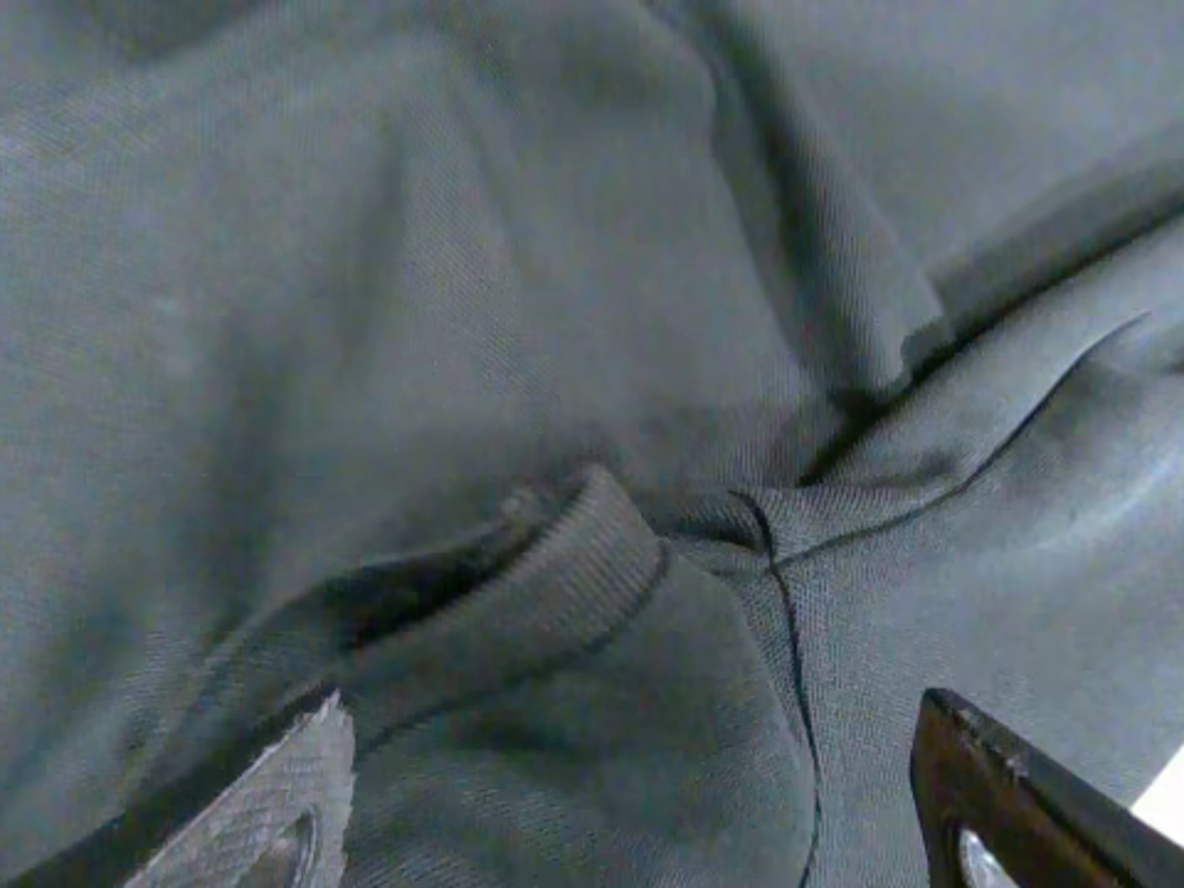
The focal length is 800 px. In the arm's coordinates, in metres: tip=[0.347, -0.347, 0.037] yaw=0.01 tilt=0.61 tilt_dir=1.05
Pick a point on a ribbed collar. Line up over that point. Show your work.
Ribbed collar: at (575, 580)
Spot straight below the gripper: (553, 661)
Error right in the image ≈ 0.002 m
Error up in the image ≈ 0.014 m
Image right, in the arm's axes = (cos(yaw), sin(yaw)) = (cos(0.01), sin(0.01)) = (1.000, 0.010)
Image up, in the arm's axes = (-sin(yaw), cos(yaw)) = (-0.010, 1.000)
Move = error right * image right + error up * image up = 0.002 * (1.000, 0.010) + 0.014 * (-0.010, 1.000) = (0.002, 0.014) m
Goal = tip + move = (0.347, -0.347) + (0.002, 0.014) = (0.349, -0.333) m
Distance to move = sqrt(0.002^2 + 0.014^2) = 0.014 m
Lined up to begin with (within 0.02 m)? 0.014 < 0.02, so yes
